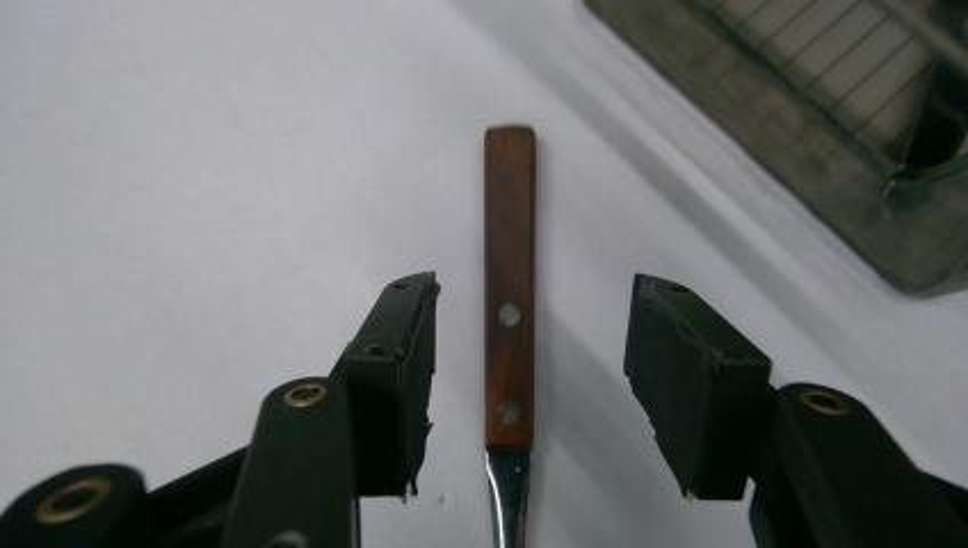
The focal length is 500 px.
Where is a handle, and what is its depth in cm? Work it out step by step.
Location: (510, 284)
Edge pixels: (510, 126), (510, 448)
Apparent span = 448 - 126 = 322 px
Physical span ≈ 9.5 cm
Depth = focal length · physical span / apparent span = 500 · 9.5 / 322 = 14.8 cm
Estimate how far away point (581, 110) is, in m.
0.17
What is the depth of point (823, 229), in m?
0.15
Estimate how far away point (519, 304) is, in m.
0.14
